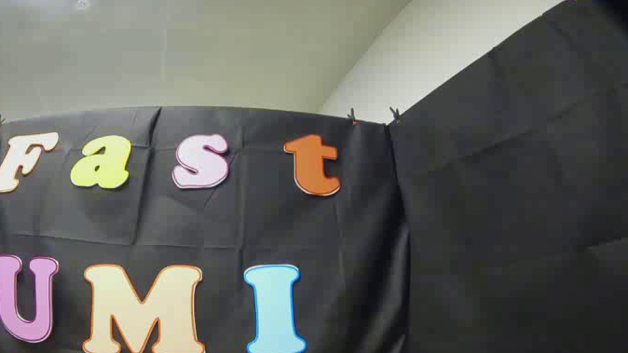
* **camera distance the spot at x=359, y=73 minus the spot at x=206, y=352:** 161 centimetres.
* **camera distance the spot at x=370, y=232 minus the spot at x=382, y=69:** -89 centimetres.
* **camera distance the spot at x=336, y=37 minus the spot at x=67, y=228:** 145 centimetres.
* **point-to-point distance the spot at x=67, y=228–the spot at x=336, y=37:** 226 centimetres.
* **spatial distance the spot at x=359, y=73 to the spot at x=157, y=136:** 172 centimetres.
